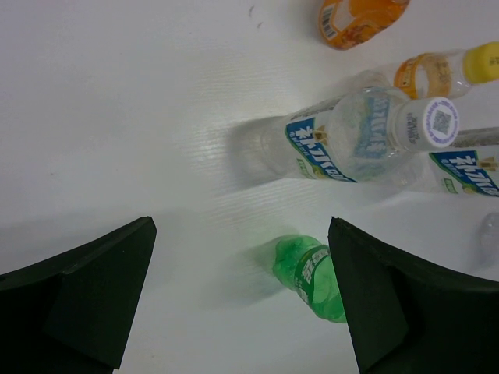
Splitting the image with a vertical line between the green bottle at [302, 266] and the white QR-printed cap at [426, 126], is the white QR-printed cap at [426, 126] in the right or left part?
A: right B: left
A

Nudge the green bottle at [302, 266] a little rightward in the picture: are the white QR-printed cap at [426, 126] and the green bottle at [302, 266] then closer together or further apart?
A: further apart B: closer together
B

